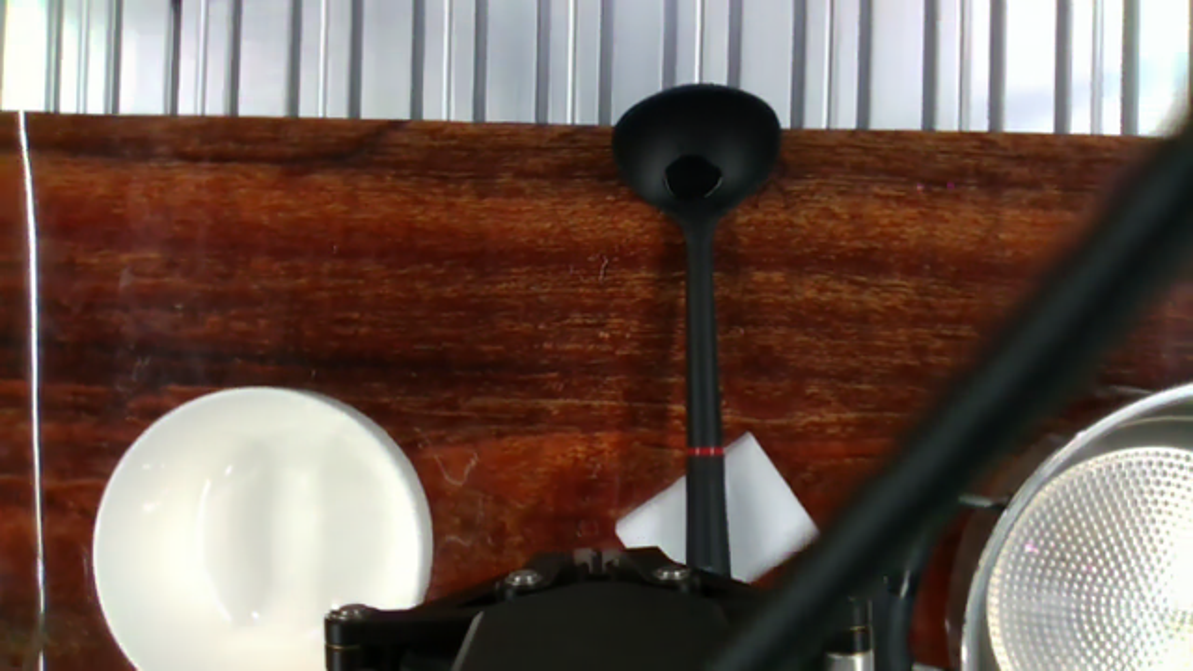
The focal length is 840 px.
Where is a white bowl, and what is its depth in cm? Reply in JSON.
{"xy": [263, 522], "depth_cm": 53.1}
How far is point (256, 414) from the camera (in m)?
0.49
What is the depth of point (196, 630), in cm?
49.5
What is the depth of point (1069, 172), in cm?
51.9
